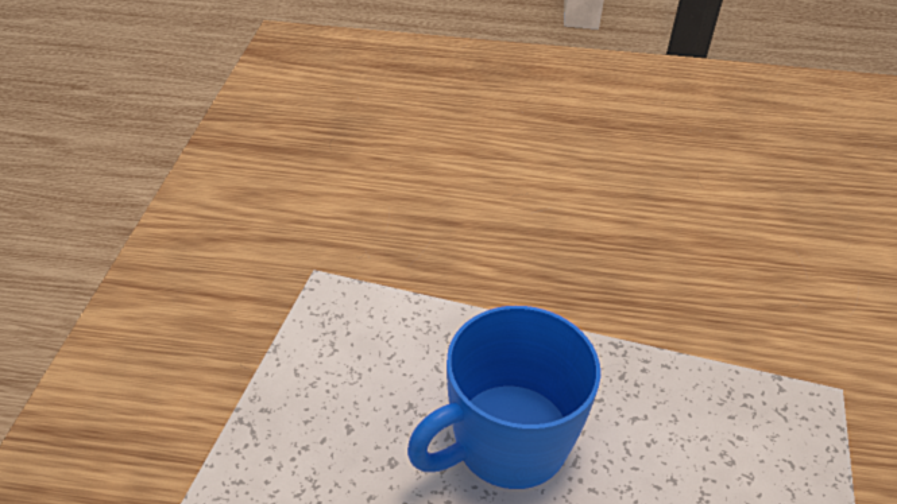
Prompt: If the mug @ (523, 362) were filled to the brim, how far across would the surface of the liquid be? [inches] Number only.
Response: 3

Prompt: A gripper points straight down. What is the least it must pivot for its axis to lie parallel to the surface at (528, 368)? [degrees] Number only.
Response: 8

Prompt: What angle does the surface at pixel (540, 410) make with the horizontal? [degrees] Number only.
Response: 0

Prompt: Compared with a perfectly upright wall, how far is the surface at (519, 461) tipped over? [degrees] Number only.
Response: 6

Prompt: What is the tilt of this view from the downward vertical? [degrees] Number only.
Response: 46

